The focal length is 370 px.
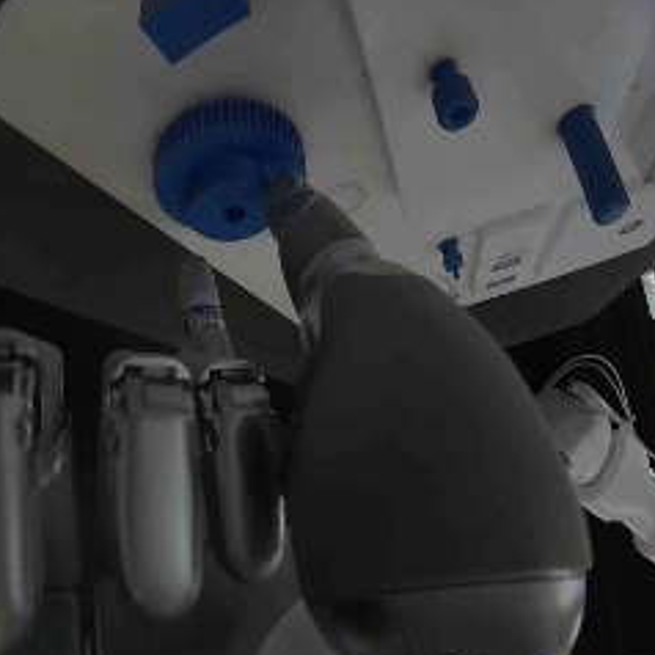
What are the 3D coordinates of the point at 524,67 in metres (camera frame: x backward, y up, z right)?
(-0.102, 0.068, 0.067)

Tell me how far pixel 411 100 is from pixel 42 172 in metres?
0.14

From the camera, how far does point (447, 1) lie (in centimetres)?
8.0

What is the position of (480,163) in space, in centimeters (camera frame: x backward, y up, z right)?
(-14.7, 5.6, 6.7)

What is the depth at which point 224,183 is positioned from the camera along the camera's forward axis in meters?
0.12

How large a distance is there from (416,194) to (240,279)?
120 millimetres

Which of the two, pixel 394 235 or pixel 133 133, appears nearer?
pixel 133 133

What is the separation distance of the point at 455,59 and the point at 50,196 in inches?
6.51

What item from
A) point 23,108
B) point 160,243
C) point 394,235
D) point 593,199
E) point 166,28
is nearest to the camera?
point 166,28

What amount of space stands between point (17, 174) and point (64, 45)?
0.07m

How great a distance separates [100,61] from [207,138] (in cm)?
4.0

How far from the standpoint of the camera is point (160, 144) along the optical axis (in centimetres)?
11.3

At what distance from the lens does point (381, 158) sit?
0.507ft

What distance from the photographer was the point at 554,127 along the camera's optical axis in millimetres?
131

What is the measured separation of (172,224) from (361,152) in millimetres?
93

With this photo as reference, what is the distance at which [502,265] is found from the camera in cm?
27.6

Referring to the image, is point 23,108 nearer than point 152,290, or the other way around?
point 23,108

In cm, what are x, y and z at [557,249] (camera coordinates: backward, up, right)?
(-26.6, 4.9, 18.6)

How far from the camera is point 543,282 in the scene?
376 mm

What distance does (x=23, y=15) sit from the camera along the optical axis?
6.2cm

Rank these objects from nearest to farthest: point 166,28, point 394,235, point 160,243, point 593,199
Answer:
point 166,28 < point 593,199 < point 160,243 < point 394,235

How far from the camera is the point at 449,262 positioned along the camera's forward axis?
9.43 inches
